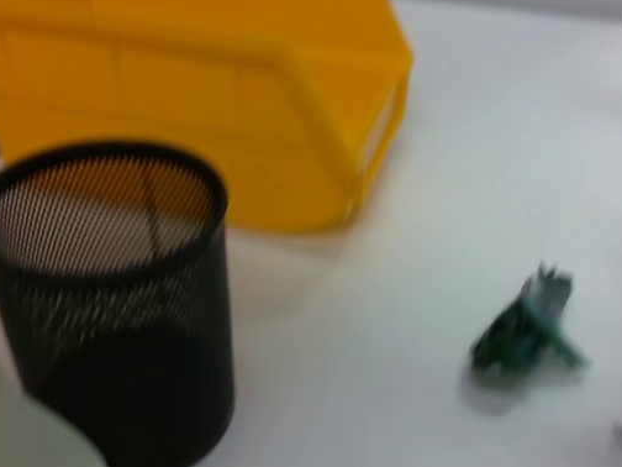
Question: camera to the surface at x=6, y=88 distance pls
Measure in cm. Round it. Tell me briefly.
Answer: Around 39cm.

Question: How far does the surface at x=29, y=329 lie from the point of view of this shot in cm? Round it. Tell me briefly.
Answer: Depth: 24cm.

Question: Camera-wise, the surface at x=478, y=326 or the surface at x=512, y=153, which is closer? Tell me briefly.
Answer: the surface at x=478, y=326

